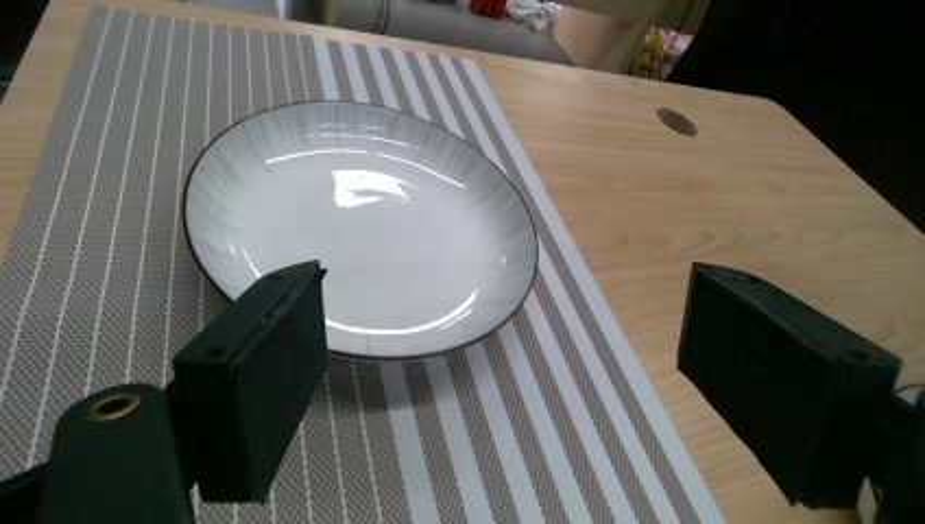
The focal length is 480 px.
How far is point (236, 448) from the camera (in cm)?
6.4
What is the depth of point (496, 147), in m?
0.37
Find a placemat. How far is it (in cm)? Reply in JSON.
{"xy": [511, 431], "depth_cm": 22.4}
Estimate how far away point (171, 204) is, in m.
0.25
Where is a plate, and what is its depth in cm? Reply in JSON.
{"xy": [341, 184], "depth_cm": 28.7}
